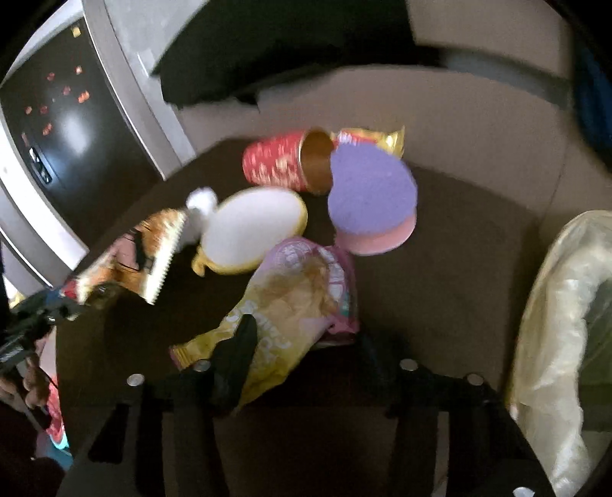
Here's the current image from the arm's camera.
Give a pixel on the crumpled white tissue, and its distance along the optical axis in meters.
=> 201,204, 0.231 m
Give me the range from the camera to point 303,176. Use a full sentence.
=> From where the picture was taken, point 303,176 is about 0.194 m away.
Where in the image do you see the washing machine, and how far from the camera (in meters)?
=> This photo doesn't show any washing machine.
Checking: how far is the purple sponge from my camera right now? Use a full sentence.
=> In this image, the depth of the purple sponge is roughly 0.160 m.
What depth would a depth sensor at the camera report for point 318,459? Use a full sentence.
=> Point 318,459 is at a depth of 0.092 m.
